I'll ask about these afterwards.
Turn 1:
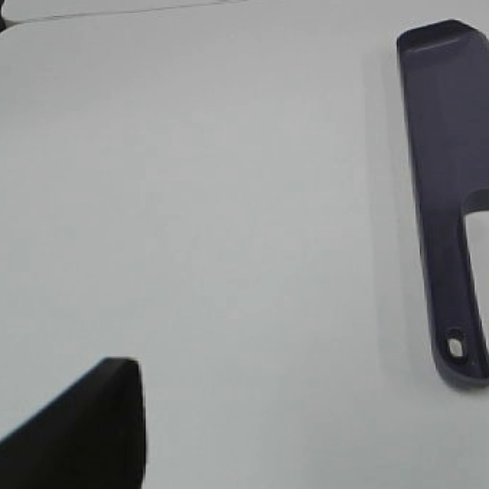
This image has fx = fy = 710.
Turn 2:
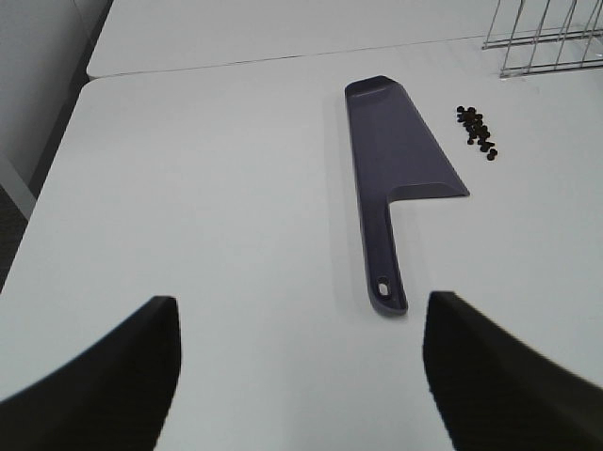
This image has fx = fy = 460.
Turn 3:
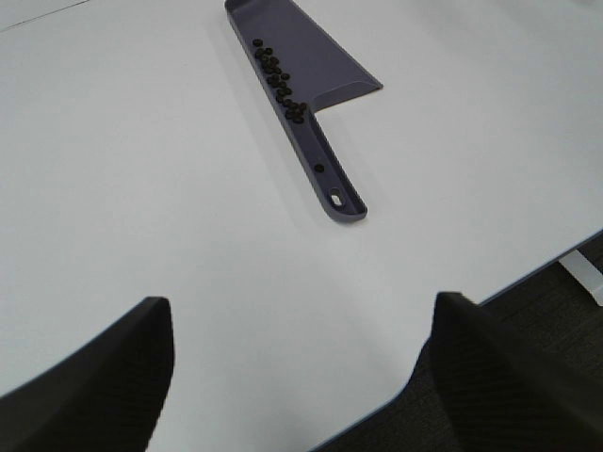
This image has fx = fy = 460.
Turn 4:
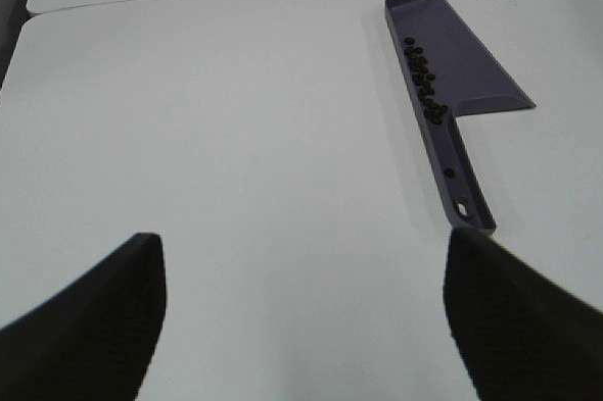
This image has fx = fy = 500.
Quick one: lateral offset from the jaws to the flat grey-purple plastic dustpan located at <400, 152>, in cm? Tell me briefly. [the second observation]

It's 11.4 cm to the right.

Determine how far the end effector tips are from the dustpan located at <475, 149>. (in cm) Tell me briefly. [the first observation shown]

About 39.4 cm from the dustpan located at <475, 149>.

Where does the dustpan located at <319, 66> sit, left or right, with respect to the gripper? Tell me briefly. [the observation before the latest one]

Right.

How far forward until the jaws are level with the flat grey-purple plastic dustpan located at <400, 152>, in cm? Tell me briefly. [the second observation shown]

That'd be 38.5 cm.

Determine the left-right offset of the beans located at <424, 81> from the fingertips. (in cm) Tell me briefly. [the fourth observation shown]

For the beans located at <424, 81>: 12.6 cm to the right.

